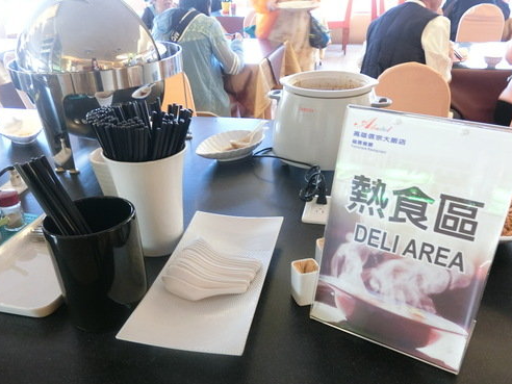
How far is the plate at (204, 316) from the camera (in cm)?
76.4
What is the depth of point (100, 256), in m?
0.602
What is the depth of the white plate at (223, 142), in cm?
124.5
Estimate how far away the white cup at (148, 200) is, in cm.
81.9
